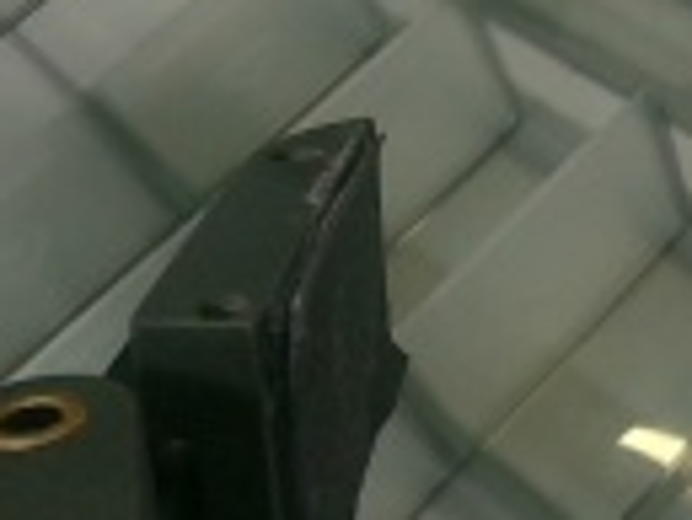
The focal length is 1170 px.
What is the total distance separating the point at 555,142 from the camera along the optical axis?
244mm

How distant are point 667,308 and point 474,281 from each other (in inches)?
1.84

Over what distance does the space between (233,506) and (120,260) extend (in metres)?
0.193

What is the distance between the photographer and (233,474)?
8.0 centimetres

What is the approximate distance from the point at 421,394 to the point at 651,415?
0.042 metres

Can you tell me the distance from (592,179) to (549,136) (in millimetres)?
55

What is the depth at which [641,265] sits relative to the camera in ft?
0.706

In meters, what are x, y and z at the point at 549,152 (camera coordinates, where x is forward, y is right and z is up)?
(0.243, 0.044, 0.023)

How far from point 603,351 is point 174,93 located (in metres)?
0.107

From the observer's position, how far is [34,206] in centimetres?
25.0

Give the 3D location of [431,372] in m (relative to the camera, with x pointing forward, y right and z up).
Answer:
(0.192, 0.015, -0.018)

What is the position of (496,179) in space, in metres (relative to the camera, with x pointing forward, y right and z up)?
(0.244, 0.032, 0.017)

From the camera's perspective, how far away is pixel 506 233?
7.28 inches

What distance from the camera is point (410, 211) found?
0.795 feet

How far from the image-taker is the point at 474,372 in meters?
0.199

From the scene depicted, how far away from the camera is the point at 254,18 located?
0.257 metres

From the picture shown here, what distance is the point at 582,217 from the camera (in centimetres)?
19.5

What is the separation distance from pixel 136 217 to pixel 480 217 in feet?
0.249
